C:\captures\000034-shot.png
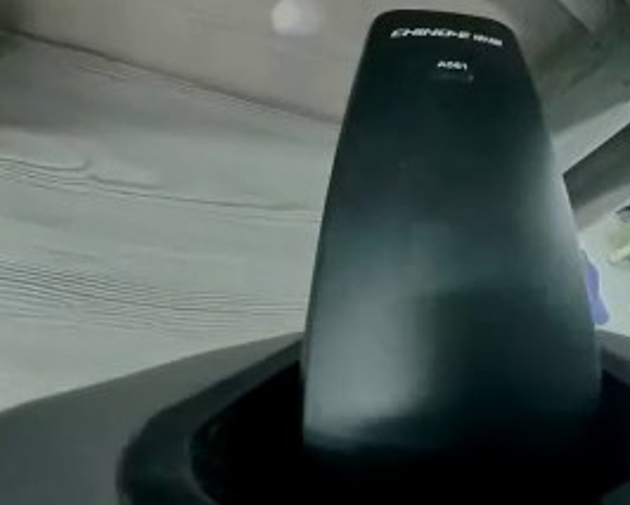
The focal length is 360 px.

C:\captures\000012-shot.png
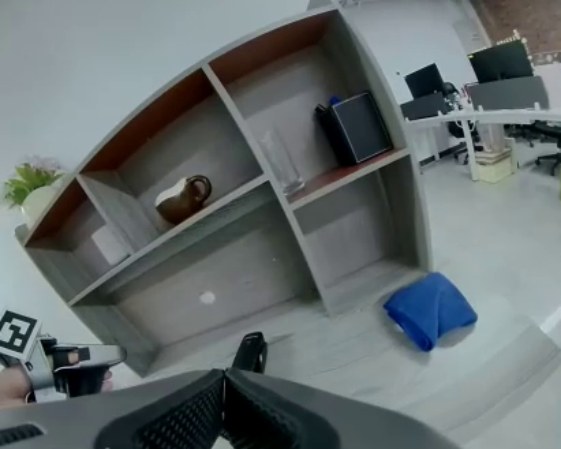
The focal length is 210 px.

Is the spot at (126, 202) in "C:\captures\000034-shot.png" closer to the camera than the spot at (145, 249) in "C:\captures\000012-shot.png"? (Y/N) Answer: Y
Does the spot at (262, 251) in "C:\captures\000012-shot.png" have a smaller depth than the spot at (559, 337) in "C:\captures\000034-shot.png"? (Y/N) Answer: N
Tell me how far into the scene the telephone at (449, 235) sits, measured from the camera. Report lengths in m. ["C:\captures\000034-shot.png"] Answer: 0.081 metres
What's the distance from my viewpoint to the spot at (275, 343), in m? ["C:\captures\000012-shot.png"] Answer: 0.436 metres
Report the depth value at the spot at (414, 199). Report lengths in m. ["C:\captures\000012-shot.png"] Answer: 0.418 metres
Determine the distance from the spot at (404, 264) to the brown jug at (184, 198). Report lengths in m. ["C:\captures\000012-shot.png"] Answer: 0.545 metres
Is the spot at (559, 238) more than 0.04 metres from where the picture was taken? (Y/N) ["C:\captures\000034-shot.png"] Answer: Y
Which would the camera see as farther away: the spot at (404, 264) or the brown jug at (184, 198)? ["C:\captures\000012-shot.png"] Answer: the spot at (404, 264)
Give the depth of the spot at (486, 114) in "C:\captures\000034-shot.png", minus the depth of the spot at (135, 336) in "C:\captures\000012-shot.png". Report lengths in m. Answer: -0.425 metres
